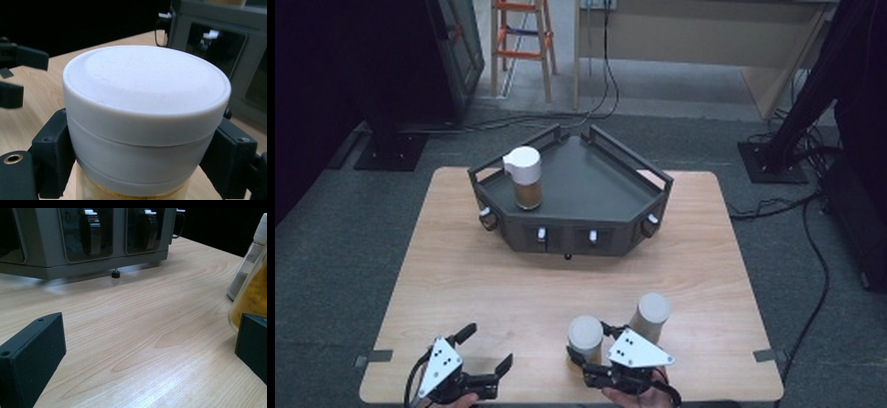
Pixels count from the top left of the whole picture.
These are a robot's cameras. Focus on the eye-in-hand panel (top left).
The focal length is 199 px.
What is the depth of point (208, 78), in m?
0.068
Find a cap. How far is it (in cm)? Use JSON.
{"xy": [146, 89], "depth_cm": 6.0}
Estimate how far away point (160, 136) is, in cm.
5.3
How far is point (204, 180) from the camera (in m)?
0.223
